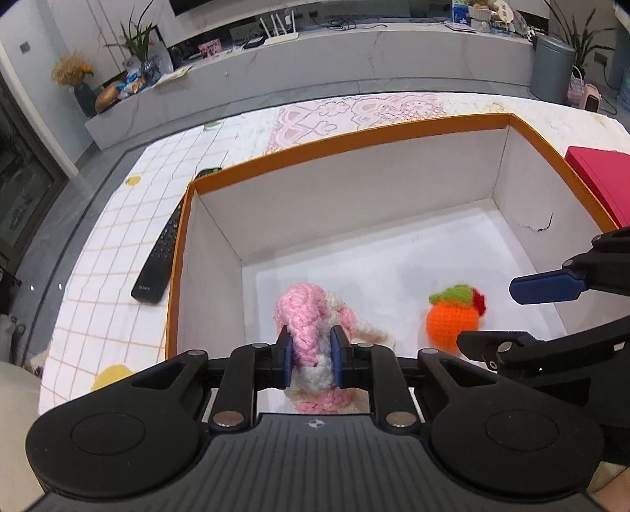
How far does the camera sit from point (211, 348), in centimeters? 17.9
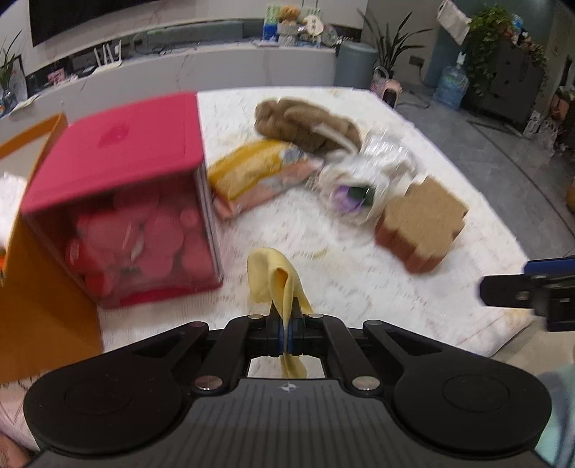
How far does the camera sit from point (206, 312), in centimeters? 18.9
